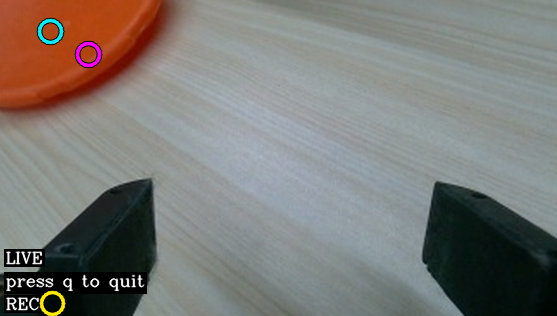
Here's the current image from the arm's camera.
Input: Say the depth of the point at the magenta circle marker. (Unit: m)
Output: 0.213 meters.
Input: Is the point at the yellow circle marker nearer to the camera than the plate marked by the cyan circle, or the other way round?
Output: The point at the yellow circle marker.
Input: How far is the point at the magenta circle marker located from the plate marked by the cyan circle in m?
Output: 0.044 meters.
